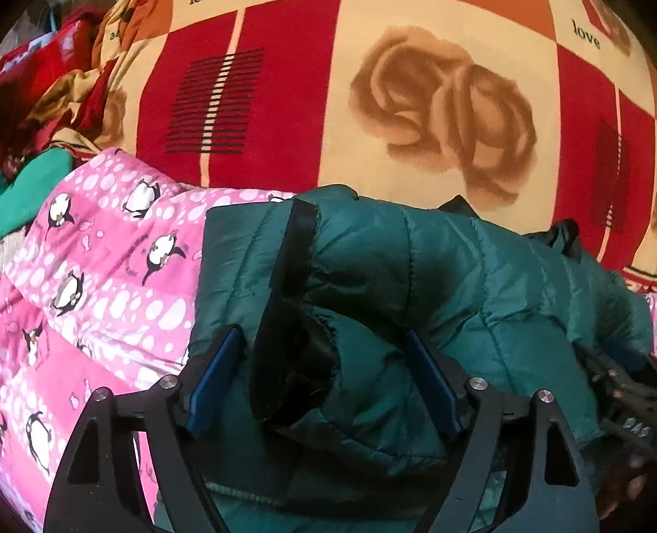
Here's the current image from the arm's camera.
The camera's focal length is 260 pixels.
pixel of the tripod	Tripod not visible.
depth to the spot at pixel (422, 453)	7 cm.
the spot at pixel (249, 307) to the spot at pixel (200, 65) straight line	32 cm.
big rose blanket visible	Yes.
